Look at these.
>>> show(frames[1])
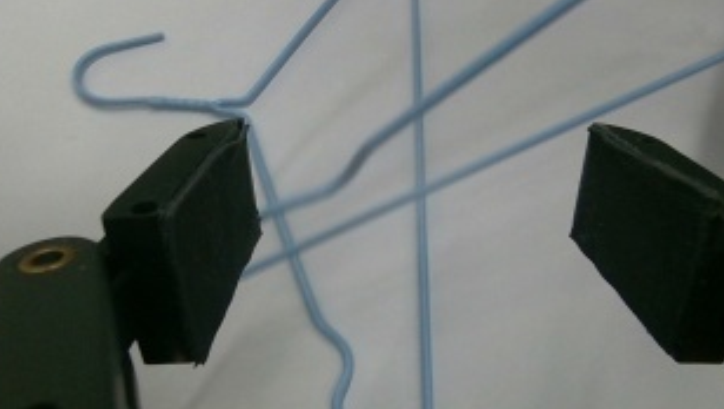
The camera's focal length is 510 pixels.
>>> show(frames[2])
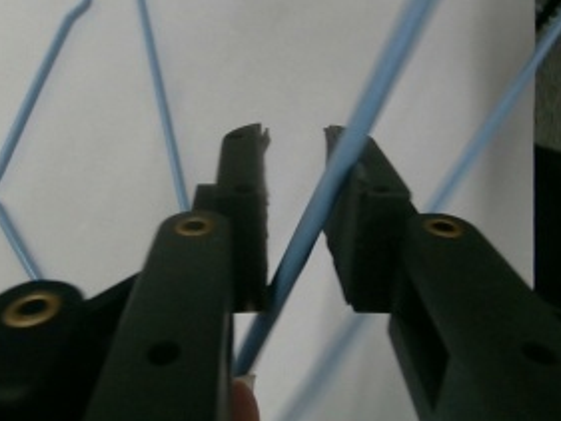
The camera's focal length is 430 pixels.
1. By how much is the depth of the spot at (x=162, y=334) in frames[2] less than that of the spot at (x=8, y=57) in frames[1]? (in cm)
24.4 cm
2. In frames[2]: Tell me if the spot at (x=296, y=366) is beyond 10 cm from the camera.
yep
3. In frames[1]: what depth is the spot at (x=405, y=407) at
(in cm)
21.9 cm
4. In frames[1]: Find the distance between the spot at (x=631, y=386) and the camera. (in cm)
23.0 cm
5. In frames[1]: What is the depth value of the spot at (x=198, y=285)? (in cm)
8.8 cm
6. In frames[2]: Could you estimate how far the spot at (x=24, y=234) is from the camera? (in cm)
22.4 cm
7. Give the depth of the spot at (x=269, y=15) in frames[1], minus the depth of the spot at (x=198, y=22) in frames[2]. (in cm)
5.1 cm
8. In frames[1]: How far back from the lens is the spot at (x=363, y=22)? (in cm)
34.2 cm
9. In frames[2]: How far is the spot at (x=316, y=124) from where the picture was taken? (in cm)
25.7 cm
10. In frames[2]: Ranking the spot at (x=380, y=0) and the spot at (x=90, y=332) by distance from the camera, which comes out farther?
the spot at (x=380, y=0)
